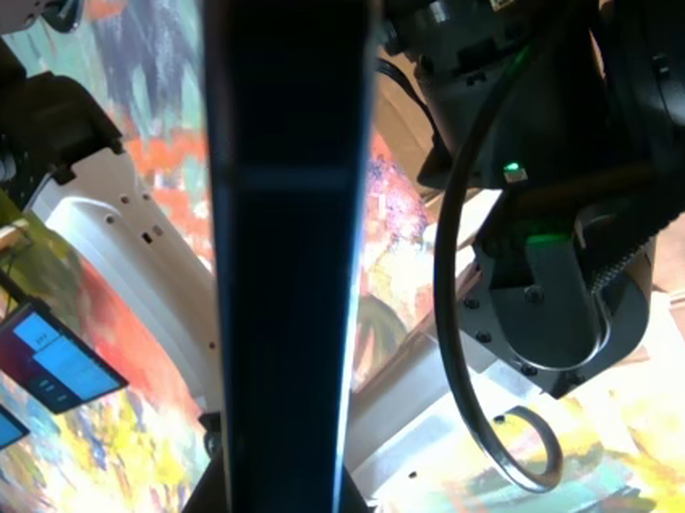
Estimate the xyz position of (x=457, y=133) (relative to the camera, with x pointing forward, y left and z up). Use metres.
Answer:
(0.198, -0.041, 0.045)

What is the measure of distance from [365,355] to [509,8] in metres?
0.999

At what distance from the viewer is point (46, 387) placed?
5.088ft

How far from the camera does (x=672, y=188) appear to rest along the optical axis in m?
0.179

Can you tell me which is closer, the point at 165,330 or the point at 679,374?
the point at 165,330

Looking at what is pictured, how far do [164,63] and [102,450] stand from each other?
1.564 m

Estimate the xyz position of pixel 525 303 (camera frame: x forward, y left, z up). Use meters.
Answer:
(0.202, -0.067, -0.017)

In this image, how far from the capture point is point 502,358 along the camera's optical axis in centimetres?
23.7

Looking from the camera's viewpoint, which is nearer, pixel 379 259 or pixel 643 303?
pixel 643 303

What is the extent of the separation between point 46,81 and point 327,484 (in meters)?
0.372

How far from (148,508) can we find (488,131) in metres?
2.247

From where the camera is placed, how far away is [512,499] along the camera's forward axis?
45.66 inches

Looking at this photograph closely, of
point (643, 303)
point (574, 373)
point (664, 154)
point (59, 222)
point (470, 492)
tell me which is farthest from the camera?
point (470, 492)

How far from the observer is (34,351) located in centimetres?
145.7

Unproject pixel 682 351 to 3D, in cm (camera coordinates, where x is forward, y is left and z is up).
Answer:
(83.0, -50.2, -14.3)

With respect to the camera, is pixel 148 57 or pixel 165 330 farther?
pixel 148 57

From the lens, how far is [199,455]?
1.609m

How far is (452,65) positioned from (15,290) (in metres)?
1.683

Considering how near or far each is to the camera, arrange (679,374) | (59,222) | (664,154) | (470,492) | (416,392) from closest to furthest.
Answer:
1. (664,154)
2. (416,392)
3. (59,222)
4. (679,374)
5. (470,492)

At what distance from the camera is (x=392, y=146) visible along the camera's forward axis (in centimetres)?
85.7

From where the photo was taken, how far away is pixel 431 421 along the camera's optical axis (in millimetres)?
294

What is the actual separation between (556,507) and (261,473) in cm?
125.0

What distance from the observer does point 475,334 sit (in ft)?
0.768
